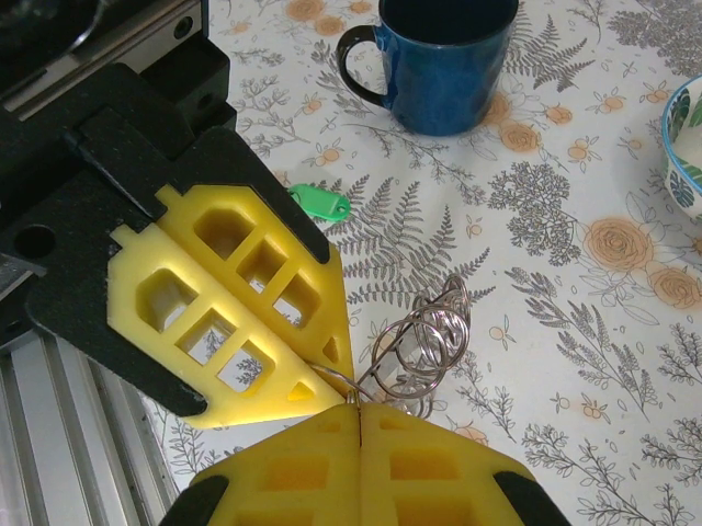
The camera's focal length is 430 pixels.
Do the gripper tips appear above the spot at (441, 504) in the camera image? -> yes
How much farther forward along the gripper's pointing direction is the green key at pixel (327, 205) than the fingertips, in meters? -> approximately 0.228 meters
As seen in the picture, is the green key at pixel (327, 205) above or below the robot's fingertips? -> above
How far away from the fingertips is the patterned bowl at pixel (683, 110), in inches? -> approximately 11.9 inches
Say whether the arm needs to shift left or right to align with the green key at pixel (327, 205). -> left
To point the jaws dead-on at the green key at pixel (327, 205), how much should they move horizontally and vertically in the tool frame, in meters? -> left by 0.019 meters and down by 0.022 meters
